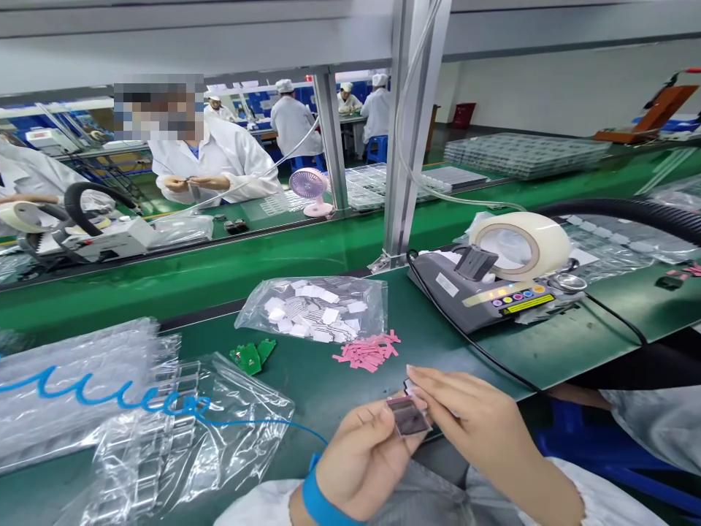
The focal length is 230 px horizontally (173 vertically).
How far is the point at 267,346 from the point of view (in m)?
0.41

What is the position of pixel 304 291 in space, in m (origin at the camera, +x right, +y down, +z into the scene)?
(-0.095, 0.078, 0.469)

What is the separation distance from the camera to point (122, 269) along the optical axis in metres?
0.66

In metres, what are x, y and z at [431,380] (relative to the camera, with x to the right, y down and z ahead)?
(0.078, 0.152, 0.227)

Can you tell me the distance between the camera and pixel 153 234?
0.74 metres

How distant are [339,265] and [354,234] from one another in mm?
215

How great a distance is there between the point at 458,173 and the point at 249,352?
1.17 meters

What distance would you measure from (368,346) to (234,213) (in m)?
0.88

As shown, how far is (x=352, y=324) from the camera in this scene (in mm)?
426

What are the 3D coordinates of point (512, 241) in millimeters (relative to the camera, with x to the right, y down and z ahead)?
(256, -46, 374)

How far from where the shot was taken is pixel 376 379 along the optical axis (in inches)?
14.12

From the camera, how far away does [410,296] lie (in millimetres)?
495

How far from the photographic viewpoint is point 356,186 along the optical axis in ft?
3.12

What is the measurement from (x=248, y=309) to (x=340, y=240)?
1.831 feet

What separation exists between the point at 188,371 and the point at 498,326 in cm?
55.4

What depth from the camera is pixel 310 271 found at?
3.089 feet

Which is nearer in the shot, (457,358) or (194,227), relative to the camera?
(457,358)

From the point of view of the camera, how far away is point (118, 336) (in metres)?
0.39

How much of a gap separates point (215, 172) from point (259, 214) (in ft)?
1.09
